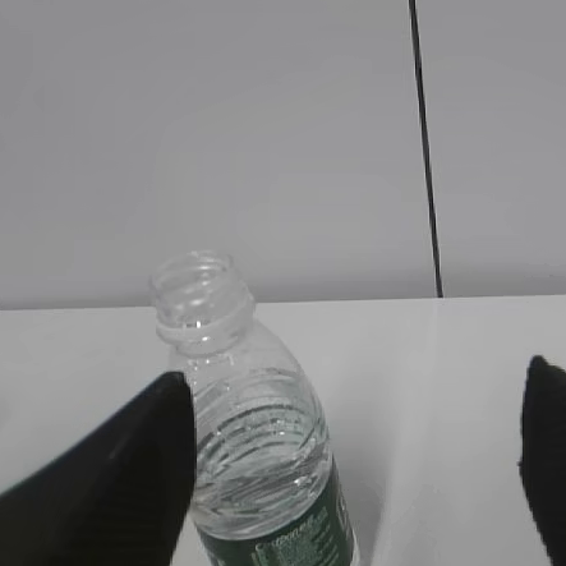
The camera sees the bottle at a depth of 22.9 centimeters.
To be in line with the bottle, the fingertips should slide 3.2 centimeters to the left.
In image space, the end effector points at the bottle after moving down.
